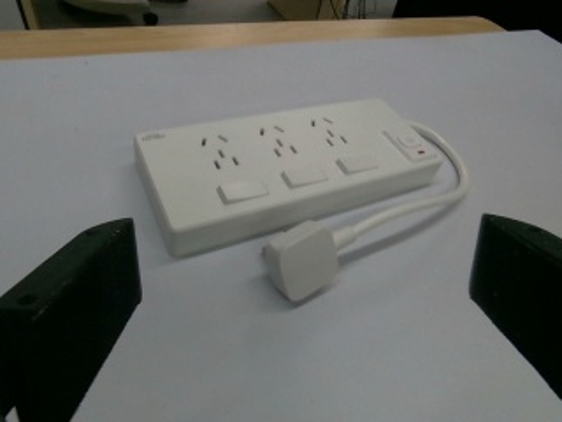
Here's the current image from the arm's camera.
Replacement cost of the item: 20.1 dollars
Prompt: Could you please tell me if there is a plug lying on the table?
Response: Yes, there is.

Prompt: Range to the spot at <288, 166> (inches)? Return JSON.
Response: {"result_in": 10.0}

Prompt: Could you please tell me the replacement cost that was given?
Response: 20.1 dollars

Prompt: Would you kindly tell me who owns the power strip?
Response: Sorry, the photo can't show that.

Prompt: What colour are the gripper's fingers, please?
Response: They are black.

